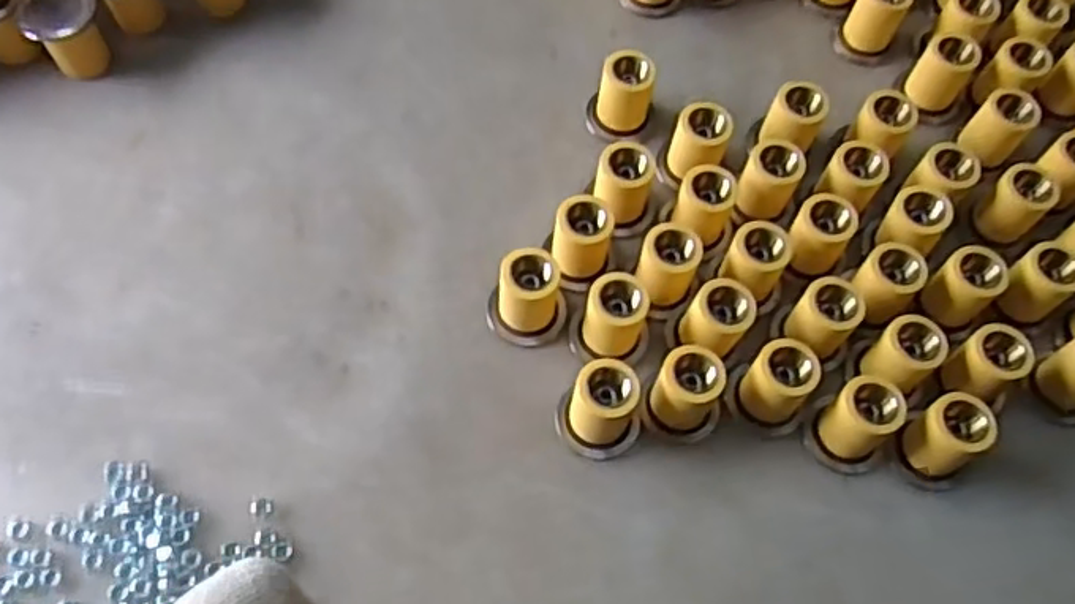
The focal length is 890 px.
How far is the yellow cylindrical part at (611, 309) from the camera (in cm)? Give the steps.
Endpoints: (615, 272), (615, 358)
Real size ≈ 3.2 cm
Size in pixels = 358 - 272 = 86 px
Depth = focal length * real size / size in pixels = 890 * 3.2 / 86 = 33.1 cm
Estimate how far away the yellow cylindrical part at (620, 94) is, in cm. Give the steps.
Endpoints: (622, 49), (621, 138)
Real size ≈ 3.8 cm
Size in pixels = sqrt((622 - 621)^2 + (138 - 49)^2) = 89 px
Depth = focal length * real size / size in pixels = 890 * 3.8 / 89 = 38.0 cm
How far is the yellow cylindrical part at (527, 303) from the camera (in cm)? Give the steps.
Endpoints: (527, 247), (527, 347)
Real size ≈ 3.7 cm
Size in pixels = 347 - 247 = 100 px
Depth = focal length * real size / size in pixels = 890 * 3.7 / 100 = 32.9 cm
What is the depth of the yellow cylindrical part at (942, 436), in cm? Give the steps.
Endpoints: (904, 466), (988, 406)
Real size ≈ 3.7 cm
Size in pixels = sqrt((988 - 904)^2 + (466 - 406)^2) = 103 px
Depth = focal length * real size / size in pixels = 890 * 3.7 / 103 = 32.0 cm
